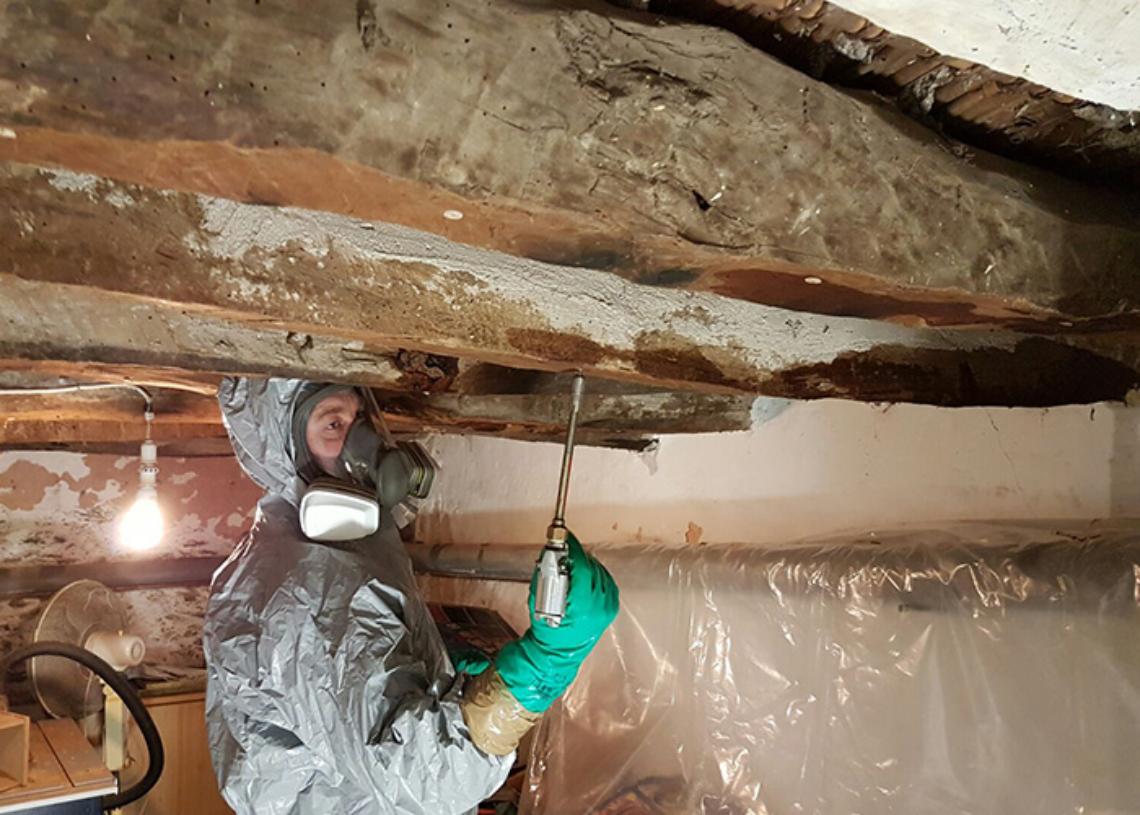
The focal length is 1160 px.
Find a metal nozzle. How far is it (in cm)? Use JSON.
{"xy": [569, 450], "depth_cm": 140.9}
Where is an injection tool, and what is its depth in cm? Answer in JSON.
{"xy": [557, 533], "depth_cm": 142.4}
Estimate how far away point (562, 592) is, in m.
1.415
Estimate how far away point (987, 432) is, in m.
1.361
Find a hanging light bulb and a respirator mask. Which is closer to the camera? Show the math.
Hanging light bulb: pixel (145, 504), depth ≈ 192.6 cm
Respirator mask: pixel (359, 475), depth ≈ 173.7 cm
Comparison: 173.7 < 192.6
Closer to the camera: respirator mask
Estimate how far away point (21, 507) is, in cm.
263.0
